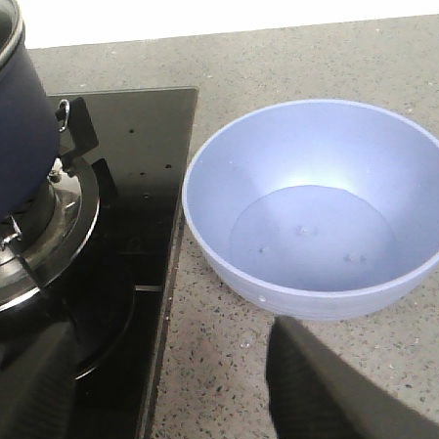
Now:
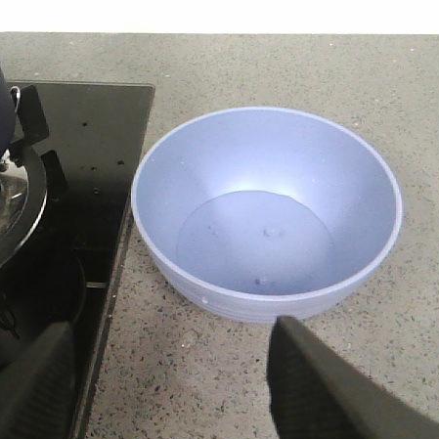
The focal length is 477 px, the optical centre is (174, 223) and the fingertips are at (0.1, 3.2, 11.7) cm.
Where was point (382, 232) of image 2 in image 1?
out of view
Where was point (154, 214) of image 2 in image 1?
[206, 215]
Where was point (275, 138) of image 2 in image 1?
[325, 130]
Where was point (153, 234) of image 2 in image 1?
[205, 234]
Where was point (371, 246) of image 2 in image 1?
[434, 237]
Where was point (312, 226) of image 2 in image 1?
[370, 219]
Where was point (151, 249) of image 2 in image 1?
[204, 250]
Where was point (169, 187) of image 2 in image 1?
[219, 187]
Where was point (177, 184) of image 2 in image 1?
[227, 184]
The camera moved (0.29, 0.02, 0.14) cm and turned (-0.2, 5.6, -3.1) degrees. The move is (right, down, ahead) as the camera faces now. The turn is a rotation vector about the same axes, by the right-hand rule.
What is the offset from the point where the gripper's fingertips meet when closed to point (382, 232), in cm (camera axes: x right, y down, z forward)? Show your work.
In image 1: out of view, so can't triangulate
Depth ~ 26.0 cm
Right of the camera = (x - centre x) * depth / focal length = (382 - 174) * 26.0 / 477 = 11.3 cm
Down from the camera = (y - centre y) * depth / focal length = (232 - 223) * 26.0 / 477 = 0.5 cm
From the fingertips = (right, down, depth) - fingertips = (11.3, 0.5, 26.0) - (0.1, 3.2, 11.7) = (11.2, -2.7, 14.3) cm
Would closing now pinch that exact spot? no
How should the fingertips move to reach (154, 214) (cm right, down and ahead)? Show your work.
In image 1: (206, 215)
Lens distortion: small
Corrected for the turn = (206, 215) rotated by (0.2, -5.6, 3.1) degrees = (160, 214)
Parallax in x = 160 - 154 = 6 px, too small to triangulate
Depth ~ 29.8 cm
Right of the camera = (x - centre x) * depth / focal length = (154 - 174) * 29.8 / 477 = -1.2 cm
Down from the camera = (y - centre y) * depth / focal length = (214 - 223) * 29.8 / 477 = -0.6 cm
From the fingertips = (right, down, depth) - fingertips = (-1.2, -0.6, 29.8) - (0.1, 3.2, 11.7) = (-1.3, -3.8, 18.1) cm
Would closing now pinch that exact spot? no
